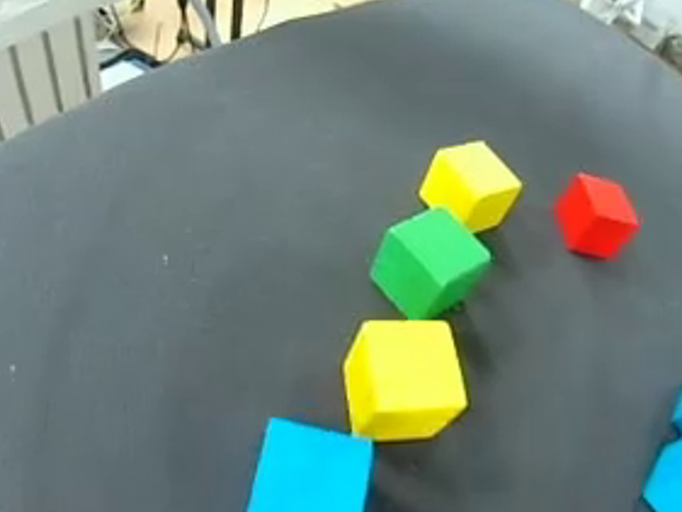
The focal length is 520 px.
What distance separates pixel (40,137) from the camera?
9.2 in from the camera.
What depth does the camera see pixel (355,457) at?
It's 5.0 in away.
I'd like the distance from the camera to pixel (231,243).
It's about 8.0 in away.
Between pixel (103,474) and pixel (355,457), what's the distance?
They're about 3.2 in apart.
Under 10 in from the camera, pixel (411,309)?
yes
What's the camera depth reading for pixel (435,379)?
5.8 in or so.
What's the range from the camera to pixel (103,474)?
Roughly 5.4 in.
Is pixel (455,200) nearer than 20 in to the camera or not?
yes
